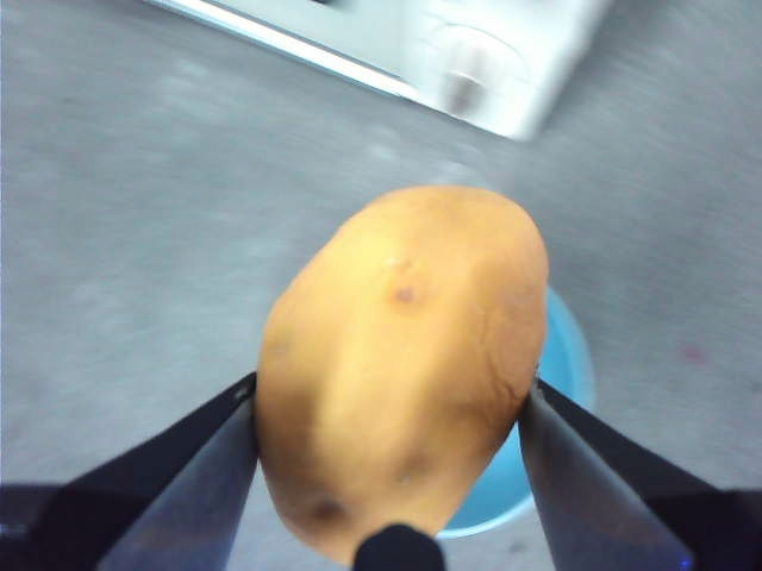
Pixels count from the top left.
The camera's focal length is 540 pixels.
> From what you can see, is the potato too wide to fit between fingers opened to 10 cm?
No.
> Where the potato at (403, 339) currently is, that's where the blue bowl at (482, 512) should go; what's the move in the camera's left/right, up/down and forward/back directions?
3.5 cm to the left, 8.3 cm up and 12.4 cm back.
